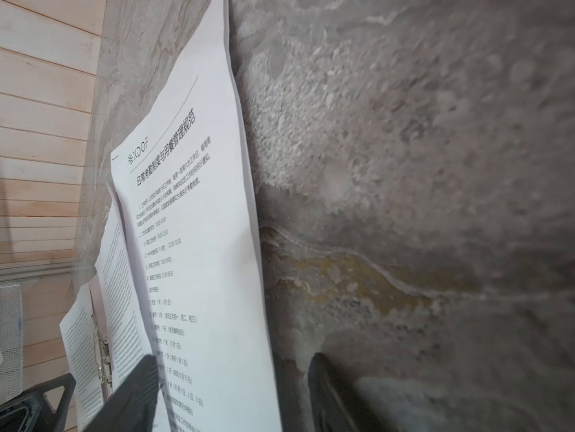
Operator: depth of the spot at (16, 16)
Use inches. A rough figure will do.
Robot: 12 inches.
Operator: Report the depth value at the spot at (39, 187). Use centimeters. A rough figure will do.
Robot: Approximately 51 centimeters.
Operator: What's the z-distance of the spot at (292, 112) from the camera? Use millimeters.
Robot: I'd say 106 millimeters.
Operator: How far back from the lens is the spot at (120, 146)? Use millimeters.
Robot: I'd say 260 millimeters.
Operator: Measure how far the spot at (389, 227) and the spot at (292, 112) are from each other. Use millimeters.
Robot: I'd say 54 millimeters.
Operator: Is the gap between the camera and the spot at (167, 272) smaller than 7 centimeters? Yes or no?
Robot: No
